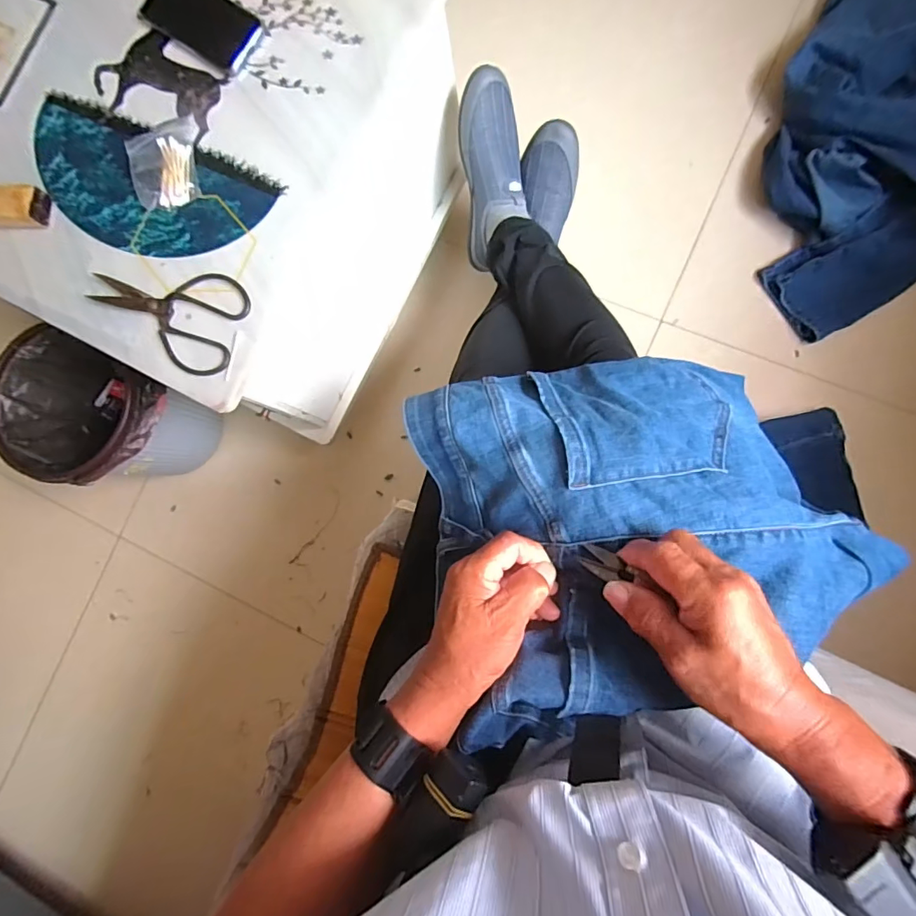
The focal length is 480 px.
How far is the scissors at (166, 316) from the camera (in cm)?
55.4
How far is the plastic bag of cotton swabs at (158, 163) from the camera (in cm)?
57.6
